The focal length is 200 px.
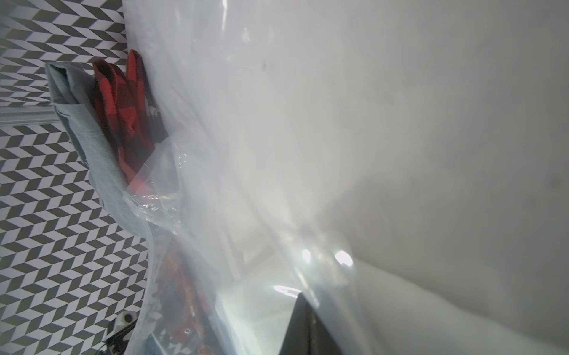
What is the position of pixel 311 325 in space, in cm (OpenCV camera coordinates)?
(0.8, 4.6, 6.8)

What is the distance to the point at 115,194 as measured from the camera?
0.877ft

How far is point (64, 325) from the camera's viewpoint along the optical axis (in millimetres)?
494

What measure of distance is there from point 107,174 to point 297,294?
28.7 cm

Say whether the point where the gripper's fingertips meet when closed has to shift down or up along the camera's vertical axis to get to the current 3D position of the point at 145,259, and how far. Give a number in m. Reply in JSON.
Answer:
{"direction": "down", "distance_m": 0.171}

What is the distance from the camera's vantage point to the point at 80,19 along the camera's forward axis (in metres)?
0.272

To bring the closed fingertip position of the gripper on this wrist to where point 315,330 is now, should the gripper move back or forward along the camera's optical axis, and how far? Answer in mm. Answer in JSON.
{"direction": "back", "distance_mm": 30}

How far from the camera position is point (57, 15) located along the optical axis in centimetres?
25.9

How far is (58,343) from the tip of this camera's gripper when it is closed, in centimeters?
76.9

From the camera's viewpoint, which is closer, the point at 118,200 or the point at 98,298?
the point at 118,200

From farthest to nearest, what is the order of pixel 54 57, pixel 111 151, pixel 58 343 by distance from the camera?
pixel 58 343 > pixel 54 57 > pixel 111 151

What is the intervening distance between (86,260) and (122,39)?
1.685 ft

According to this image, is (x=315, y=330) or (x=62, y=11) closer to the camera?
(x=315, y=330)

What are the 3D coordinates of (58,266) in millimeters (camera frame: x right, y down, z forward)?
(-552, 193, 478)

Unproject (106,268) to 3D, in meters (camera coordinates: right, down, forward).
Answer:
(-0.491, 0.221, 0.536)

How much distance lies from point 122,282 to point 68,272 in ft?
0.392

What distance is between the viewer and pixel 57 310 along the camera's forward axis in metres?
0.480

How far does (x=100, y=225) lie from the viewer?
1.677 ft

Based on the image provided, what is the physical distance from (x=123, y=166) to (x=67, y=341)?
23.18 inches

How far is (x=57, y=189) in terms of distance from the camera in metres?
0.460

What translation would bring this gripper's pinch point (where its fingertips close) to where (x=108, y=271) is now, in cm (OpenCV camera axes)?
(-48.9, 18.0, 44.6)

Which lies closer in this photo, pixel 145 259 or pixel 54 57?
pixel 54 57

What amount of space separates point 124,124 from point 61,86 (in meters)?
0.060

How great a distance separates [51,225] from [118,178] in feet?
1.339

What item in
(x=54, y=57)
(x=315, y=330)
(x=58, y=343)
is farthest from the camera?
(x=58, y=343)

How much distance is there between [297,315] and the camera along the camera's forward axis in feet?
0.240

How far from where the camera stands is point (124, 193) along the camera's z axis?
25.7 centimetres
